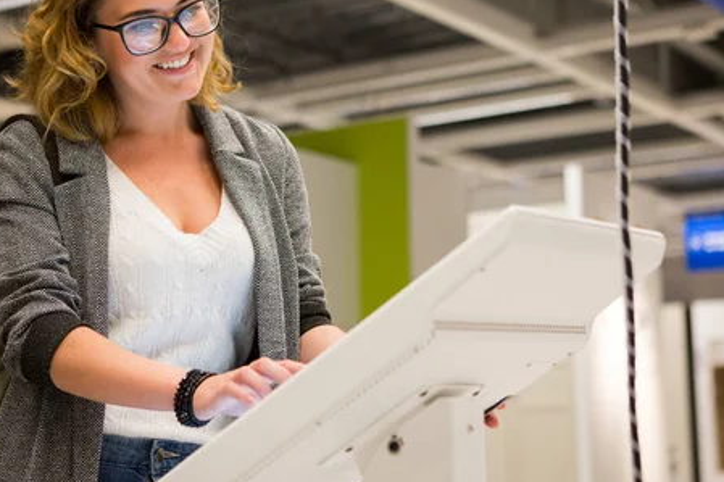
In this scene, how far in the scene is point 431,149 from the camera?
515 inches

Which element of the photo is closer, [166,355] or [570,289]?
[570,289]

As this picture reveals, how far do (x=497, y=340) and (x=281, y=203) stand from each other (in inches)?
24.8

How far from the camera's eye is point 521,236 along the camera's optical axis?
3.34 feet

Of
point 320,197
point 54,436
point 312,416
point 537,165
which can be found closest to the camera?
point 312,416

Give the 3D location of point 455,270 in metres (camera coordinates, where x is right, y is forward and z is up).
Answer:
(0.08, 1.04, -0.02)

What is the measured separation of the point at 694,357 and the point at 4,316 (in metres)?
17.2

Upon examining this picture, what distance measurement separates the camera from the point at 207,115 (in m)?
1.80

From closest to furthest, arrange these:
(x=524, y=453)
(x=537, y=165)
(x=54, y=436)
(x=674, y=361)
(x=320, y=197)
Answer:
(x=54, y=436) → (x=320, y=197) → (x=524, y=453) → (x=537, y=165) → (x=674, y=361)

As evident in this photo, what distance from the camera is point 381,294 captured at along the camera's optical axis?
20.8 ft

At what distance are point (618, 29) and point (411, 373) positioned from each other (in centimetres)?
36

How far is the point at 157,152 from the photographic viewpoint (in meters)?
1.74

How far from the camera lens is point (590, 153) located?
14.0 meters

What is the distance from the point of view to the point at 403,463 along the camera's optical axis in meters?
1.28

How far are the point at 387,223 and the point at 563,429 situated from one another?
2.15 m

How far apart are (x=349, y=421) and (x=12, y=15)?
25.3 ft

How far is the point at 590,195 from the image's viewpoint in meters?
7.82

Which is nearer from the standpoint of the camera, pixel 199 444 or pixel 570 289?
pixel 570 289

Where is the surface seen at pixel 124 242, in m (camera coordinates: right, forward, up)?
(-0.30, 1.61, 0.00)

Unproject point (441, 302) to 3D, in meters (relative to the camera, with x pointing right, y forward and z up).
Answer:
(0.07, 1.07, -0.05)

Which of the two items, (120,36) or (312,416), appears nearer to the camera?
(312,416)

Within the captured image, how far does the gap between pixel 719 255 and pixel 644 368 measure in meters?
5.87

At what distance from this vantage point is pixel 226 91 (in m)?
1.87
